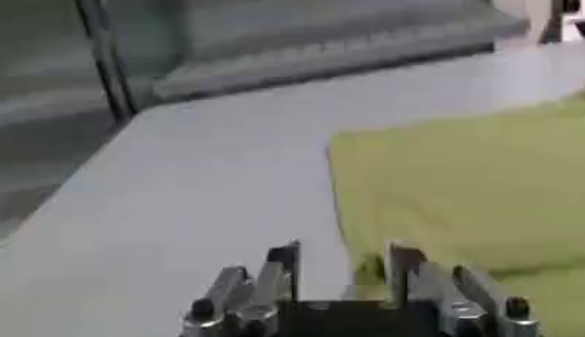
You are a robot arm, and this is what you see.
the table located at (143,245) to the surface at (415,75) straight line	427 millimeters
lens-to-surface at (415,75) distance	640 millimeters
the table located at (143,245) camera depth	382 millimeters
